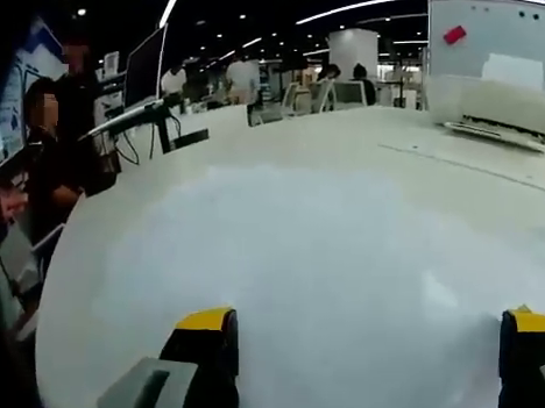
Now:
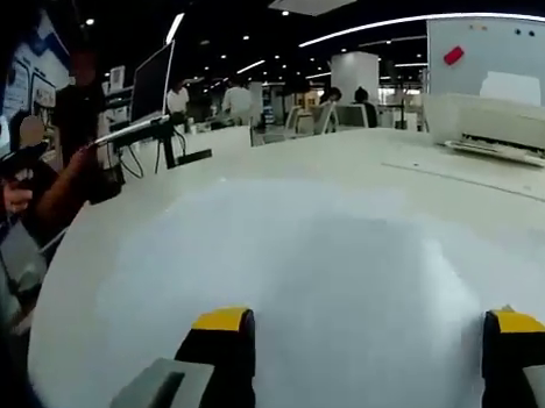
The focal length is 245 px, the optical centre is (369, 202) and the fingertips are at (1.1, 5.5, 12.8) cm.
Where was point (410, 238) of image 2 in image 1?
[409, 231]
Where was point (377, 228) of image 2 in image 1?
[375, 219]
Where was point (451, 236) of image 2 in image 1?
[450, 228]
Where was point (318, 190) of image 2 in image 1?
[310, 177]
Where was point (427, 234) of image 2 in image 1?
[427, 226]
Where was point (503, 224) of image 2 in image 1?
[502, 217]
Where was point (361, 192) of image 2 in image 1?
[354, 179]
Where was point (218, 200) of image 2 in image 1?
[211, 189]
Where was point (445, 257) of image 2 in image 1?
[446, 251]
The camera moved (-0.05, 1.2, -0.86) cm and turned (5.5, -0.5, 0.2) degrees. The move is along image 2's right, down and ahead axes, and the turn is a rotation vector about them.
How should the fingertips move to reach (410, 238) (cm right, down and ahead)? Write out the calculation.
Match in image 1: (409, 231)
Lens distortion: small
Without the rotation = (409, 231) rotated by (-5.5, 0.5, -0.2) degrees = (412, 255)
Disparity in y = 255 - 238 = 17 px
Pixels from centre = 255 - 202 = 53 px
Depth = (focal length * move down - pixels from centre * move ahead) / disparity = (245 * 1.2 - 53 * (-0.86)) / 17 = (294 - (-45.58)) / 17 = 339.58 / 17 = 20.0 cm
Right of the camera = (x - centre x) * depth / focal length = (410 - 369) * 20.0 / 245 = 3.3 cm
Down from the camera = (y - centre y) * depth / focal length = (238 - 202) * 20.0 / 245 = 2.9 cm
From the fingertips = (right, down, depth) - fingertips = (3.3, 2.9, 20.0) - (1.1, 5.5, 12.8) = (2.2, -2.6, 7.2) cm
Would closing now pinch that exact spot? no
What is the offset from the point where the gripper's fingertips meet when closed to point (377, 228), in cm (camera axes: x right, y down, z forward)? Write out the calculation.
Match in image 1: (375, 219)
Lens distortion: small
Without the rotation = (375, 219) rotated by (-5.5, 0.5, -0.2) degrees = (377, 243)
Disparity in y = 243 - 228 = 15 px
Pixels from centre = 243 - 202 = 41 px
Depth = (focal length * move down - pixels from centre * move ahead) / disparity = (245 * 1.2 - 41 * (-0.86)) / 15 = (294 - (-35.26)) / 15 = 329.26 / 15 = 22.0 cm
Right of the camera = (x - centre x) * depth / focal length = (377 - 369) * 22.0 / 245 = 0.7 cm
Down from the camera = (y - centre y) * depth / focal length = (228 - 202) * 22.0 / 245 = 2.3 cm
From the fingertips = (right, down, depth) - fingertips = (0.7, 2.3, 22.0) - (1.1, 5.5, 12.8) = (-0.4, -3.2, 9.2) cm
Would closing now pinch that exact spot? no
